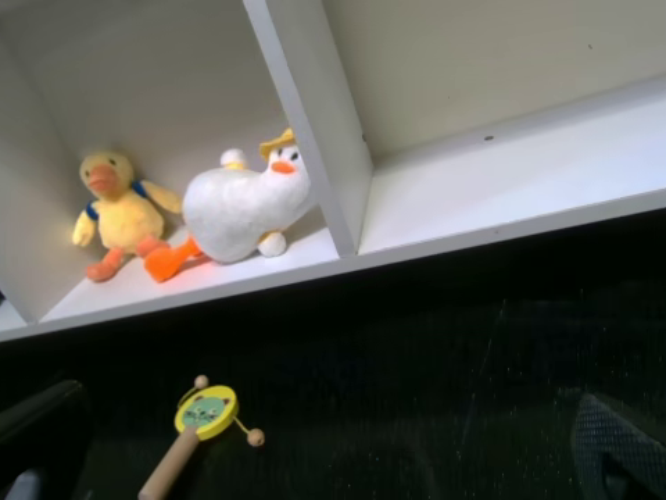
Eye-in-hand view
What's the forward offset of the white goose plush at <243, 203> from the fingertips along the tool axis? Roughly is fine.
25 centimeters

On which side, left or right, of the fingers is the white goose plush at <243, 203>?
left

Give the straight-line distance between the yellow duck plush at <125, 215> and the tool tip. Roughly is fine.
41 centimeters

Q: lateral offset of the wooden handle at <172, 464> from the end effector's fingertips. Roughly is fine.
10 centimeters to the left

How far should the end effector advance along its axis to be level with the wooden handle at <172, 464>? Roughly is fine.
13 centimeters

How far should the fingers shift up or down, in the wrist frame, to be in line with the wooden handle at <172, 464>? Roughly is fine.
20 centimeters down

